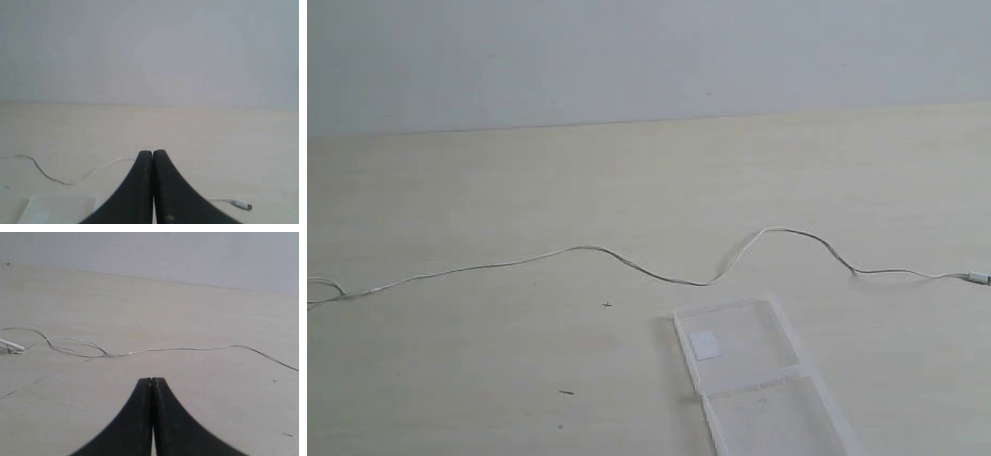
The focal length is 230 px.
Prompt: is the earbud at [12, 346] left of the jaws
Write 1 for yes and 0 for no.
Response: 1

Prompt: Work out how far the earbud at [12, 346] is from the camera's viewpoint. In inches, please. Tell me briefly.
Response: The camera sees the earbud at [12, 346] at a depth of 14.8 inches.

